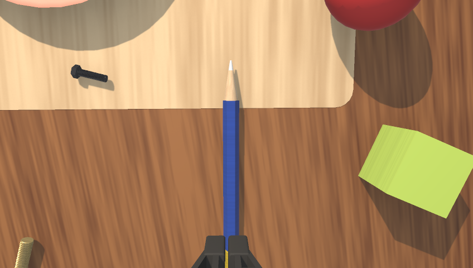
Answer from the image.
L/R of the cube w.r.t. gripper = right
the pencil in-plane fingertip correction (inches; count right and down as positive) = (0.1, -0.7)
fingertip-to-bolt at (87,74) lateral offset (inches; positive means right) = -3.6
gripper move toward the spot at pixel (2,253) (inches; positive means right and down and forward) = (-6.4, 2.0, 4.2)
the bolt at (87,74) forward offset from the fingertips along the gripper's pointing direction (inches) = 3.6
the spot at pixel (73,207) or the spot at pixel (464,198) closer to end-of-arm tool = spot at pixel (73,207)
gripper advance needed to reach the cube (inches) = 2.4
